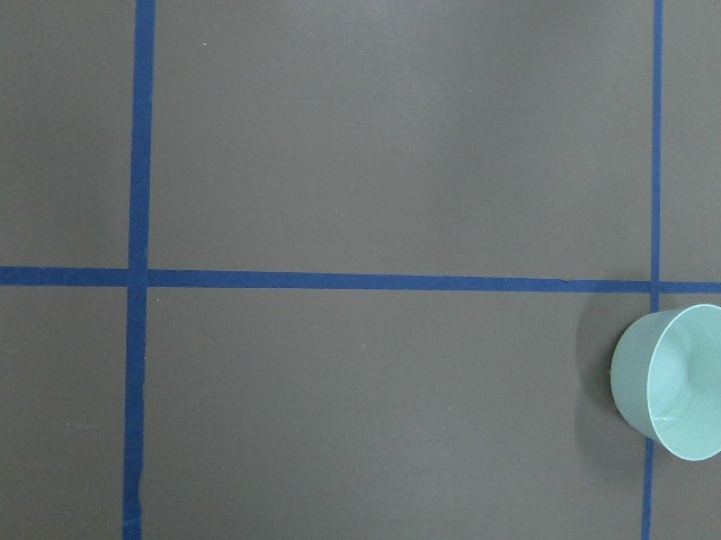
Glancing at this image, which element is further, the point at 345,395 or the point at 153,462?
the point at 345,395

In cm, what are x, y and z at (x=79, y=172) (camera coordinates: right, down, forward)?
(-15.2, -5.4, 28.3)

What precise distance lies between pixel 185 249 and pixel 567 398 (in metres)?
0.30

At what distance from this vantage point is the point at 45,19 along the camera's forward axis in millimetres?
276

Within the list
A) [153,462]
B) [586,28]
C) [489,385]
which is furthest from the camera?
[586,28]

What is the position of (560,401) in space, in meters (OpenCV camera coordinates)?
(0.154, 0.100, 0.403)

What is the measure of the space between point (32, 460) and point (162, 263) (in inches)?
4.88

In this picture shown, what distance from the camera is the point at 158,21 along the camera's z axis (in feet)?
0.97

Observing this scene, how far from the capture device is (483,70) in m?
0.37

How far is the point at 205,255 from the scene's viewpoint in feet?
1.01

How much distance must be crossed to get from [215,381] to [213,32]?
8.13 inches

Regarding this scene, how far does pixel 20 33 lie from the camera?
0.891 ft

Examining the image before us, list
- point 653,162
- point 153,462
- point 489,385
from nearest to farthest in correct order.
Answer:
point 153,462 < point 489,385 < point 653,162

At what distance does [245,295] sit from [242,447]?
0.09 metres

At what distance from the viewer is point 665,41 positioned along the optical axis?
0.44 metres

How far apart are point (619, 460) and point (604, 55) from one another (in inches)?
12.88

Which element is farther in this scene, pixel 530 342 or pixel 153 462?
pixel 530 342

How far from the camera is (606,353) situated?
1.377 feet

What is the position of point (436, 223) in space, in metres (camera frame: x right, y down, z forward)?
(0.053, -0.034, 0.362)

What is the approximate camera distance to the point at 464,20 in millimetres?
367

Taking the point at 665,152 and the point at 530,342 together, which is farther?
the point at 665,152

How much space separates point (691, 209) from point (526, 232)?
176 millimetres

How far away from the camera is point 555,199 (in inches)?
15.70
